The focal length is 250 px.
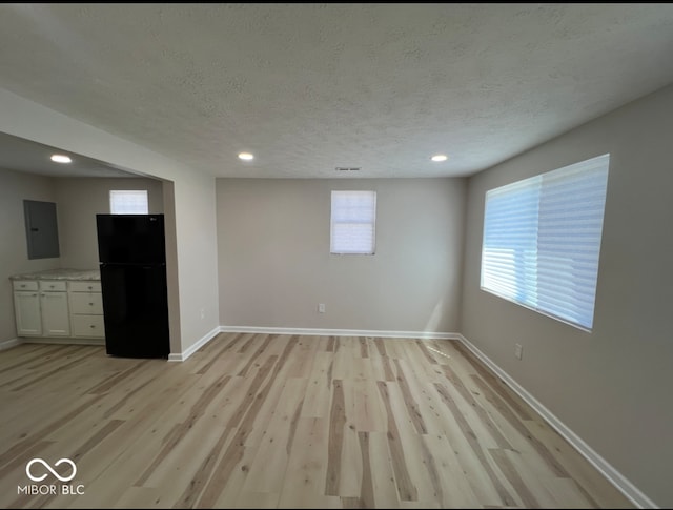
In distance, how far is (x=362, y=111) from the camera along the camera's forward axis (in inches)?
65.7

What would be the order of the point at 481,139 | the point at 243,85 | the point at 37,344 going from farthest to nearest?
the point at 37,344, the point at 481,139, the point at 243,85

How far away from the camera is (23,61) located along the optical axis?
4.02 ft

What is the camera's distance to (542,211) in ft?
7.38

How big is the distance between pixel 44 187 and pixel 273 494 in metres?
5.12

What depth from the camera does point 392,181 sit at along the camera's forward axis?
3.64m

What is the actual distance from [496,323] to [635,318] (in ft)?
4.67

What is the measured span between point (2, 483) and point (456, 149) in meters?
4.08

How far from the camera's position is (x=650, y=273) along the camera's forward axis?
55.8 inches

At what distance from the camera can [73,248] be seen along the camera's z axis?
12.6 feet

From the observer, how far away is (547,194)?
2.19 m

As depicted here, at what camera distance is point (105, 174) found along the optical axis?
3.48m

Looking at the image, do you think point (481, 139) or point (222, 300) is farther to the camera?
point (222, 300)

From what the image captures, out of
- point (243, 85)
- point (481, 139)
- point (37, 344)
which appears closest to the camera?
point (243, 85)

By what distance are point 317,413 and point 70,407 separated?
2.14m

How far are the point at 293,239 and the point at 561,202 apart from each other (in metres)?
3.06

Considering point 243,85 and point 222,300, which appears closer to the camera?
point 243,85

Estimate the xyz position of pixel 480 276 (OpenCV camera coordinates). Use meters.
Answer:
(1.88, 0.28, 3.23)

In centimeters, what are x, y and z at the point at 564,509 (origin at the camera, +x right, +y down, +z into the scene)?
(127, 142, 137)

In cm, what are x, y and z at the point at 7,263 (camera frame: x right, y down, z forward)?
(-435, 11, 326)

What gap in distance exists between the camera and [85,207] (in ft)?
12.4

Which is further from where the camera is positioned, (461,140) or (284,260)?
(284,260)

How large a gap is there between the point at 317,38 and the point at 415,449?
8.25 ft
